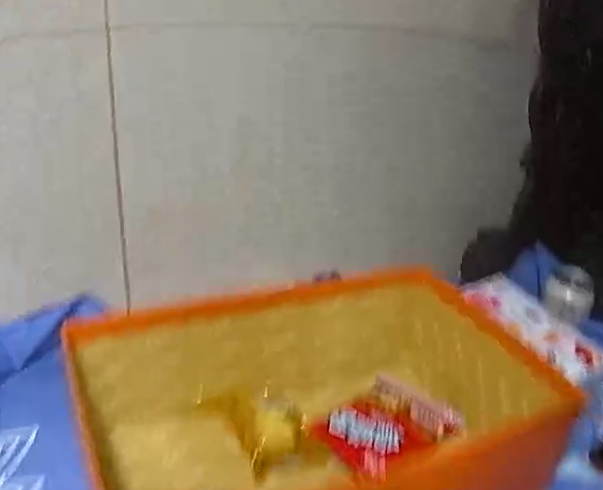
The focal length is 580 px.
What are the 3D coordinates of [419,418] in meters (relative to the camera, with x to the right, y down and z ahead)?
(0.106, 0.144, 0.479)

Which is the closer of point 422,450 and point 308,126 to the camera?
point 422,450

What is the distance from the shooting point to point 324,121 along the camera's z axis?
0.594 metres

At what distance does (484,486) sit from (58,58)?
0.474 meters

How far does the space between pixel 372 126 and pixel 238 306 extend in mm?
268

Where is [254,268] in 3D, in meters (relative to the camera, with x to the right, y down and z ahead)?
(-0.051, 0.025, 0.622)

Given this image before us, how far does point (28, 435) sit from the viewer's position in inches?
17.33

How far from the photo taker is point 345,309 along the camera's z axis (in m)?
0.517

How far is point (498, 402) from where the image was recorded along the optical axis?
0.459 m

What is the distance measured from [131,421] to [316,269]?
28.3cm

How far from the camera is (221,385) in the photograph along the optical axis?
0.486 meters

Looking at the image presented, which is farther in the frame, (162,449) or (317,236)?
(317,236)

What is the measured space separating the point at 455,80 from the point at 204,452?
0.487 m

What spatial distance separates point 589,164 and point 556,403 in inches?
15.25

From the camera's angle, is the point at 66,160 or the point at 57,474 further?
the point at 66,160

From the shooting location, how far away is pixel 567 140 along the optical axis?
633 mm

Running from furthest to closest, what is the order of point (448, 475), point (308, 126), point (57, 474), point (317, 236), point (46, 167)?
point (317, 236)
point (308, 126)
point (46, 167)
point (57, 474)
point (448, 475)

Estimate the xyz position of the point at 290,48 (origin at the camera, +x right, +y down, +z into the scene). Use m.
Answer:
(-0.004, -0.193, 0.549)

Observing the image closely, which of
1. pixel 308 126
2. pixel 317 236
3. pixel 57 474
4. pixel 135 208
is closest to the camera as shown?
pixel 57 474

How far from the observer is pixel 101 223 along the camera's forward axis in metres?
0.532

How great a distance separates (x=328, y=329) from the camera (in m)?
0.517

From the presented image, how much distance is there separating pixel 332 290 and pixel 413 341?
0.111 m

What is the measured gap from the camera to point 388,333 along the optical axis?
1.805 feet
